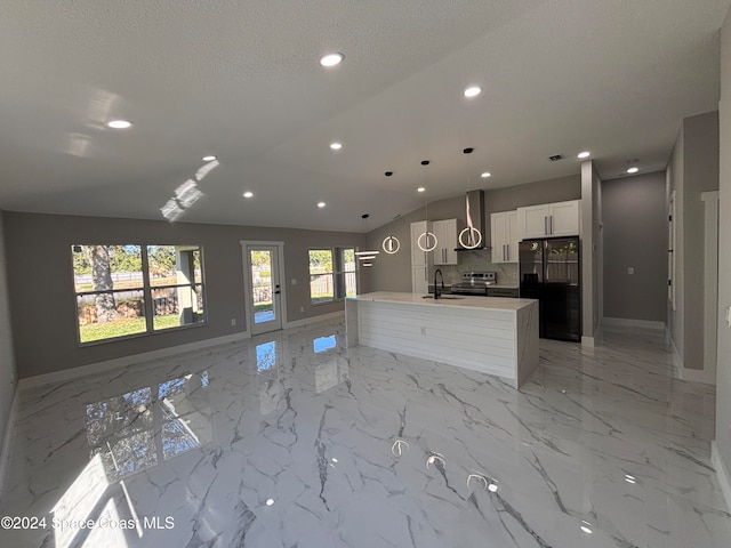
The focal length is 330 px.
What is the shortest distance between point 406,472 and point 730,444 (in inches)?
78.4

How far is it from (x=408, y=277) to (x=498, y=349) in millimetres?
4612

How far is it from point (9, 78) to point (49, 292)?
4.17 m

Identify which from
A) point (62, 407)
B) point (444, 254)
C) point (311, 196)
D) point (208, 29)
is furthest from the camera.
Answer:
point (444, 254)

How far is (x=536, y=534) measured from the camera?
1.78 metres

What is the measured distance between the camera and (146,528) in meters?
1.94

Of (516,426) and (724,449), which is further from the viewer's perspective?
(516,426)

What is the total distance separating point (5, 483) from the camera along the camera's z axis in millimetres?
2424

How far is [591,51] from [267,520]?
3.71m

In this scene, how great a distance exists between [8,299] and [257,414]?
3.66 metres

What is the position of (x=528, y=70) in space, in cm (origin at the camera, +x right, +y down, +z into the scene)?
(123, -154, 251)

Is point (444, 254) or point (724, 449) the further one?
point (444, 254)

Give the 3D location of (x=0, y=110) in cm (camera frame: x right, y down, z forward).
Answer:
(-202, -91, 183)

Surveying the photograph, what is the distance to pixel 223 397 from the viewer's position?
381 cm

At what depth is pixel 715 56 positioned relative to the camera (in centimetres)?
244

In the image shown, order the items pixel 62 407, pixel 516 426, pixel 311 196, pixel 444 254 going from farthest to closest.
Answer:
pixel 444 254 > pixel 311 196 > pixel 62 407 > pixel 516 426

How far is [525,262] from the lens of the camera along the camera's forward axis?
584 centimetres

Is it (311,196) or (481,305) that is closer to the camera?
(481,305)

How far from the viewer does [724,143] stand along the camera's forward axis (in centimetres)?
214

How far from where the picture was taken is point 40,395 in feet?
13.4

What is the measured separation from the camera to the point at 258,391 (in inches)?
156

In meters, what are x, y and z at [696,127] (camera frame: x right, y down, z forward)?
(3.55, -1.58, 3.55)

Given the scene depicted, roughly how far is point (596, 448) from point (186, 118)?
12.9 feet
